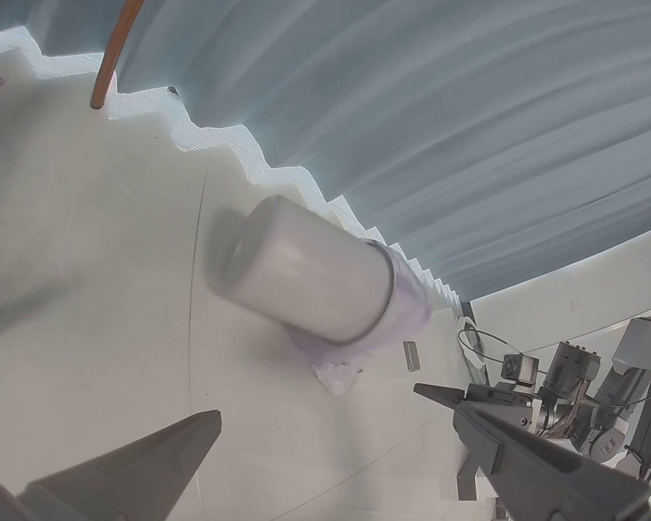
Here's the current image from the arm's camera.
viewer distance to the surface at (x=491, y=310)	175.6 centimetres.
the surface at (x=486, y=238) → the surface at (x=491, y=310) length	103.7 centimetres.
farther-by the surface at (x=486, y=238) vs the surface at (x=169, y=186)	61.0 centimetres.
